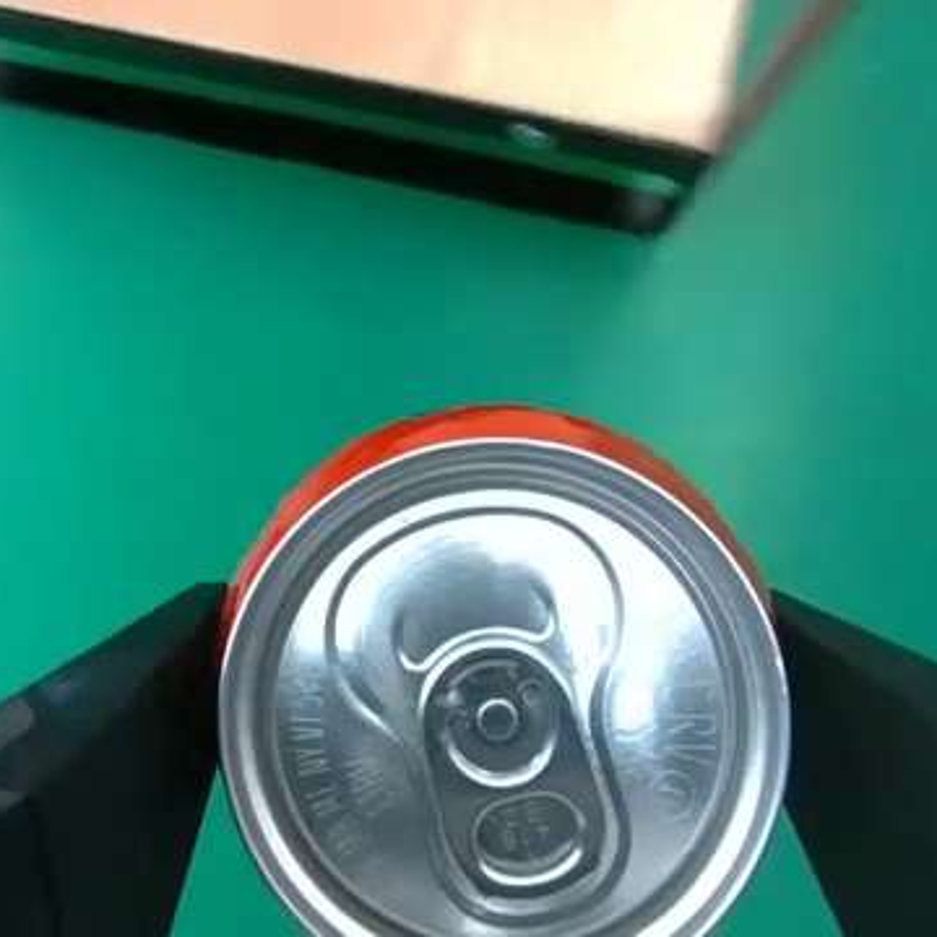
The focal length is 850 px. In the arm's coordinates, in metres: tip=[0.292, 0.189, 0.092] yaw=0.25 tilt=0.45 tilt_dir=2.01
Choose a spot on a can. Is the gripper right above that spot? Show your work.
Can: at (503, 714)
Where the gripper would land: (488, 622)
Error right in the image: about 0.001 m
Error up in the image: about -0.007 m
Image right, in the arm's axes = (cos(yaw), sin(yaw)) = (cos(0.25), sin(0.25)) = (0.969, 0.247)
Image up, in the arm's axes = (-sin(yaw), cos(yaw)) = (-0.247, 0.969)
Move = error right * image right + error up * image up = 0.001 * (0.969, 0.247) + (-0.007) * (-0.247, 0.969) = (0.003, -0.007) m
Target = tip + move = (0.292, 0.189) + (0.003, -0.007) = (0.295, 0.182) m
Length of the move = sqrt(0.003^2 + (-0.007)^2) = 0.008 m
Lined up (within 0.02 m)? 0.008 < 0.02, so yes
